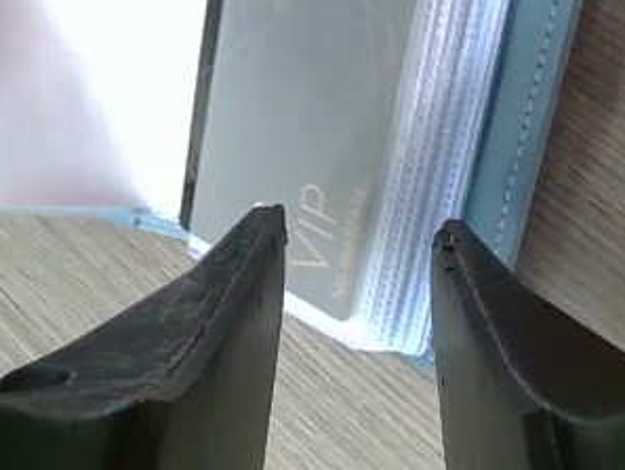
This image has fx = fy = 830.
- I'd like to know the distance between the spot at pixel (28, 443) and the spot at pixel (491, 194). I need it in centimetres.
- The distance is about 12.4 cm.
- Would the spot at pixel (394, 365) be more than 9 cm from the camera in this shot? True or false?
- True.
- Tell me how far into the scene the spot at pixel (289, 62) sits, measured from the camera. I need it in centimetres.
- 16.6 cm or so.
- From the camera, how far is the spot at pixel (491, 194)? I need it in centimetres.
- The camera is 15.9 cm from the spot at pixel (491, 194).
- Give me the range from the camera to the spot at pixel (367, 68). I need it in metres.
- Roughly 0.156 m from the viewpoint.
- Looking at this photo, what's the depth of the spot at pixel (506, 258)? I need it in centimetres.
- I'd say 16.7 cm.
